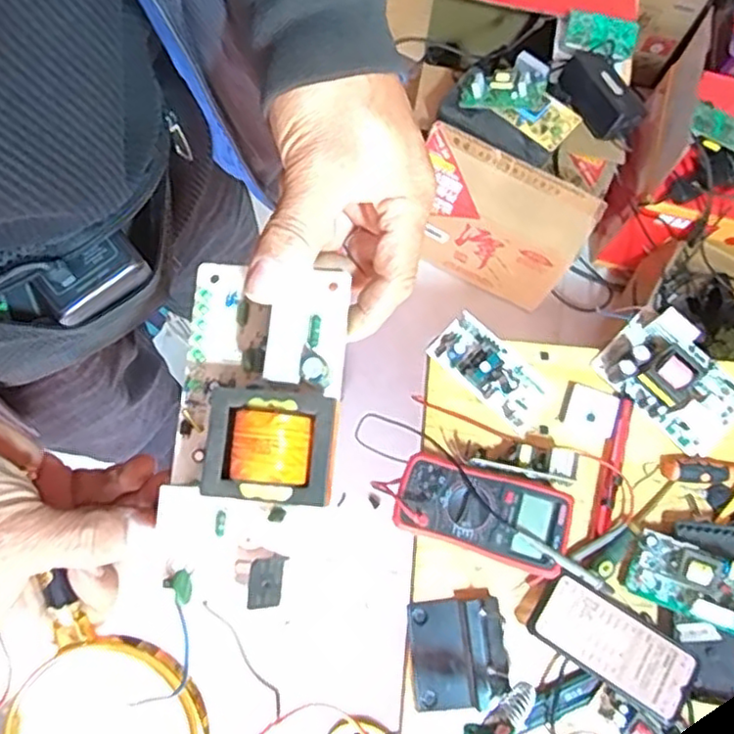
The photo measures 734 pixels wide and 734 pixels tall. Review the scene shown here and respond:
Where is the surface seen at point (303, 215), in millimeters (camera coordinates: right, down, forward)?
(-27, -63, 280)

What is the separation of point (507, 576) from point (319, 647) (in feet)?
1.931

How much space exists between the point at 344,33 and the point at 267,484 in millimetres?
188

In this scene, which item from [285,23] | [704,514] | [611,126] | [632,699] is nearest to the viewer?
[285,23]

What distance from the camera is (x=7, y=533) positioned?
269 millimetres

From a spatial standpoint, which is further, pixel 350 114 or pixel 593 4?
pixel 593 4

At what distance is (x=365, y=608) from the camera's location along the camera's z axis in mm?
1233

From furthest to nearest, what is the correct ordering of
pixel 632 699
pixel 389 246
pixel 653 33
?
1. pixel 653 33
2. pixel 632 699
3. pixel 389 246

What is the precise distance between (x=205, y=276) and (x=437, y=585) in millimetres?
513

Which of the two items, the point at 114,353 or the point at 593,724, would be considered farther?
the point at 593,724

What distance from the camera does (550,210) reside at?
1069 mm

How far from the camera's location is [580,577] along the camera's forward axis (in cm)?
68.6

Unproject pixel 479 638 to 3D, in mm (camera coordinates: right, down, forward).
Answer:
(116, 282, 694)

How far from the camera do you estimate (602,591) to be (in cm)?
70.5

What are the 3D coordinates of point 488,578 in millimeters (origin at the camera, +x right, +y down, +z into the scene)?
(133, 232, 731)

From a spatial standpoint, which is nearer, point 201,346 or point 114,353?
point 201,346

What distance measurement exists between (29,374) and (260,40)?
24.8 centimetres

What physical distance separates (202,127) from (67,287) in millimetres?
152

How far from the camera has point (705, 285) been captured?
1.281 meters

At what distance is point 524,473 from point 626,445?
143 mm

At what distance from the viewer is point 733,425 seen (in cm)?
79.3

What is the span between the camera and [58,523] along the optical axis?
0.280 m

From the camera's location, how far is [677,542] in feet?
2.320
